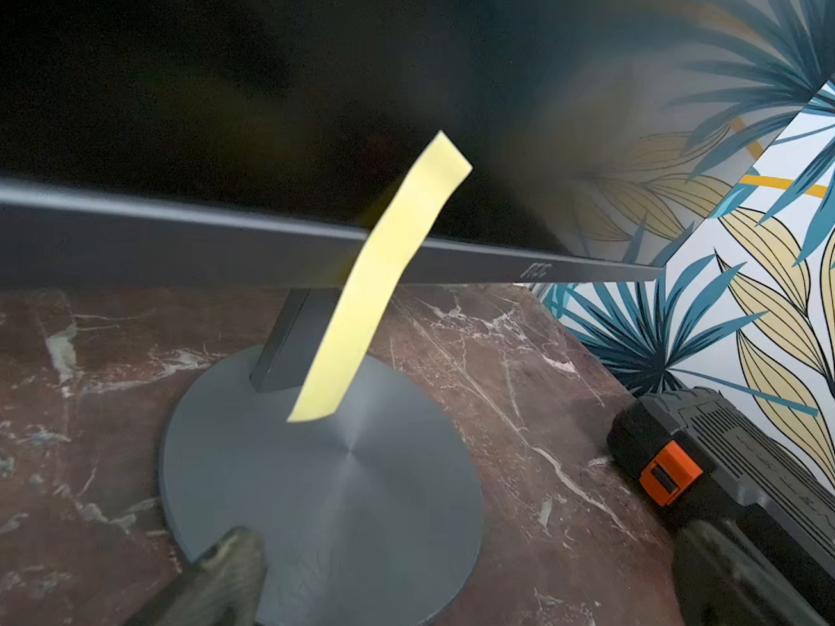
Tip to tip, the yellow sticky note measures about 7.5 centimeters.
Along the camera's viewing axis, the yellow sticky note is 10.7 centimeters out.
